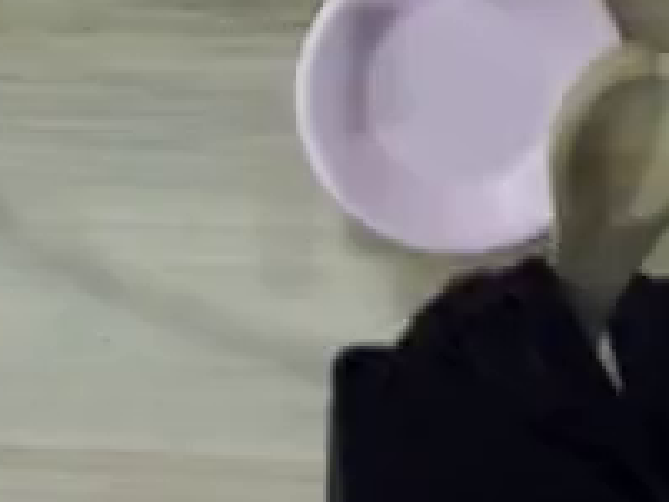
<question>Given 100 mm, is the surface at (297, 154) nearer the camera than that? Reply YES or NO.</question>
<answer>NO.</answer>
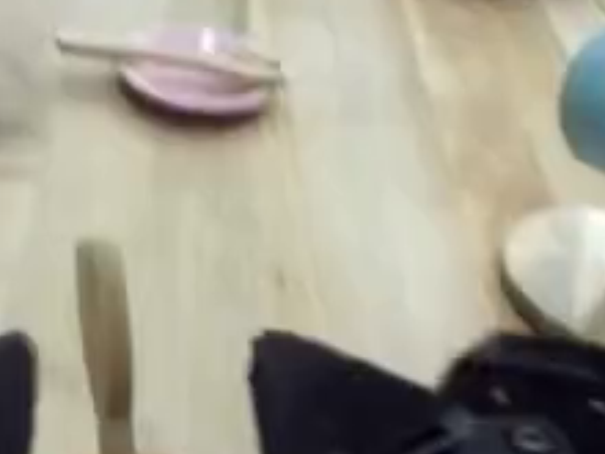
<question>Given 850 mm, is the surface at (482, 94) nearer the camera than that? Reply YES or NO.</question>
<answer>YES.</answer>
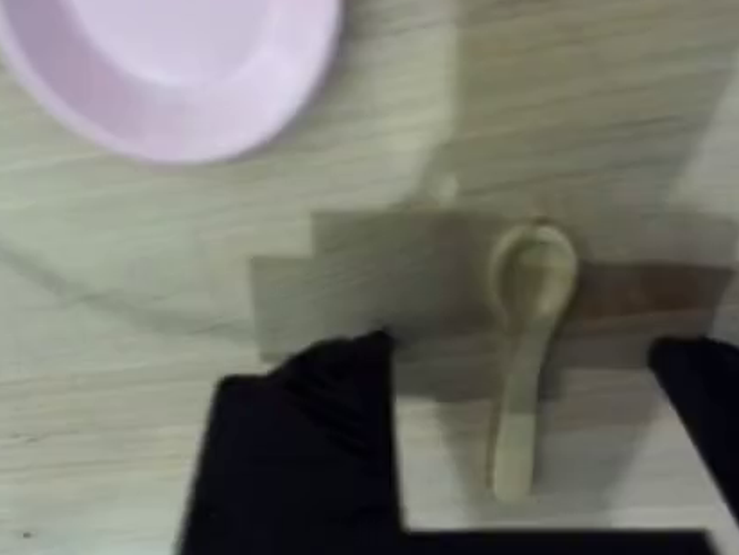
<question>Given 300 mm, is the surface at (78, 81) nearer the camera than that? Reply YES or NO.</question>
<answer>YES.</answer>
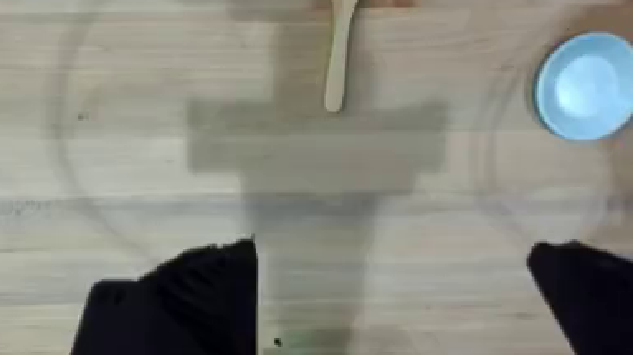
<question>Given 670 mm, is the surface at (435, 76) nearer the camera than that? Reply YES or NO.</question>
<answer>YES.</answer>
